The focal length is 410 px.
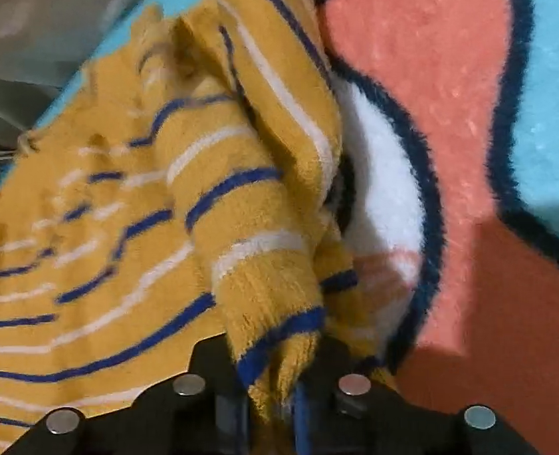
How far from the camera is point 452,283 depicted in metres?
0.119

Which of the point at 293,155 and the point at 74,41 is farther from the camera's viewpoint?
the point at 74,41

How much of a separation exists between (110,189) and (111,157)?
0.021 meters

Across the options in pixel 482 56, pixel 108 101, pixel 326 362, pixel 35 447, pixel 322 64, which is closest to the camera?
pixel 35 447

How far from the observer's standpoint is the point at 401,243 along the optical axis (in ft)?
0.428

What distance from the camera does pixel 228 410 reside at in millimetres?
78

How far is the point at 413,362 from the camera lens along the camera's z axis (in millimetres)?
121

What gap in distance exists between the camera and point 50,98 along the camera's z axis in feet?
1.337

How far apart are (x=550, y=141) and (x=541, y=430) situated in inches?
3.43

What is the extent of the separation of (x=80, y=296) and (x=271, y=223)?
145mm

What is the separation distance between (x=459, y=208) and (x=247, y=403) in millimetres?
86

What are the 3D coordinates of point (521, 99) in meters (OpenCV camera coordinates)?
(0.079, -0.040, 0.111)

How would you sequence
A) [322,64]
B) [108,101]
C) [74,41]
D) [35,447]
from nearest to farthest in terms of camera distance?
[35,447]
[322,64]
[108,101]
[74,41]

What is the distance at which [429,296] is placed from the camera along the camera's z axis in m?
0.122

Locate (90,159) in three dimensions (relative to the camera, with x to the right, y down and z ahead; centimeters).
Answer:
(-11.0, -3.8, 21.7)

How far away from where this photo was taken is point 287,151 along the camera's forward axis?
0.444 ft

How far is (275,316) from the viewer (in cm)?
9.4

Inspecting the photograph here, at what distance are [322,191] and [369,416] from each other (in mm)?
76

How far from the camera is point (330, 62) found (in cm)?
15.9

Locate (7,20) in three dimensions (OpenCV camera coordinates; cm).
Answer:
(-21.7, -16.1, 24.1)

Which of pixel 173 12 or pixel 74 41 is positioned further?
pixel 74 41

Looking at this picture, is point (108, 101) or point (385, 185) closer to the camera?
point (385, 185)

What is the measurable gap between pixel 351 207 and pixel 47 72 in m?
0.341
